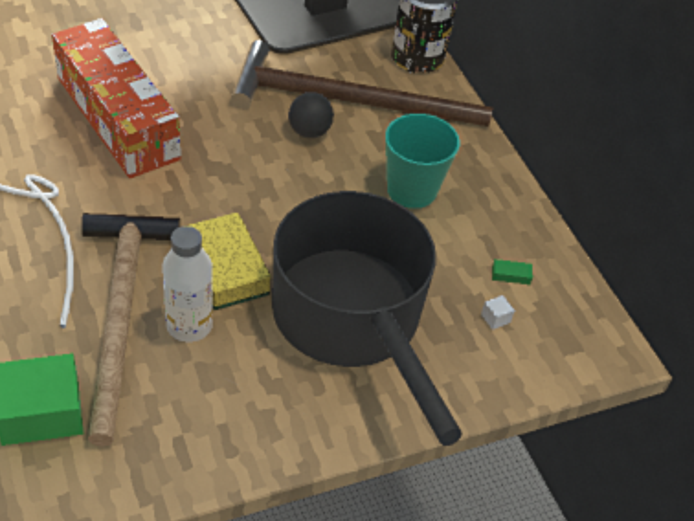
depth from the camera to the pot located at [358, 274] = 121 cm
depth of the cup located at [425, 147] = 130 cm
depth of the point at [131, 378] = 109 cm
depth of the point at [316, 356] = 113 cm
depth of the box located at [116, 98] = 127 cm
